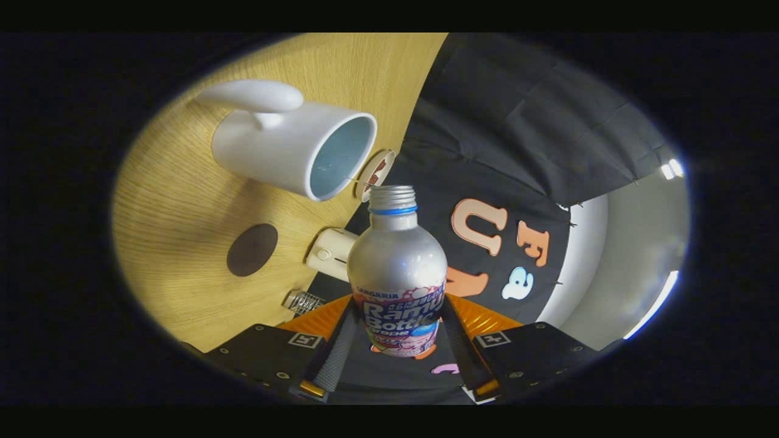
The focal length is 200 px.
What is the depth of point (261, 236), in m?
0.218
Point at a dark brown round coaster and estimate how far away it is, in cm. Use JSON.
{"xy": [252, 250], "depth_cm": 20.5}
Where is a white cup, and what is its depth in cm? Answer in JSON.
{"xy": [293, 146], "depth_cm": 7.9}
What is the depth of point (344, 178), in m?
0.144
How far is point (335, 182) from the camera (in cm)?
14.0
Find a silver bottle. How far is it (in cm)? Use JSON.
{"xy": [397, 267], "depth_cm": 10.2}
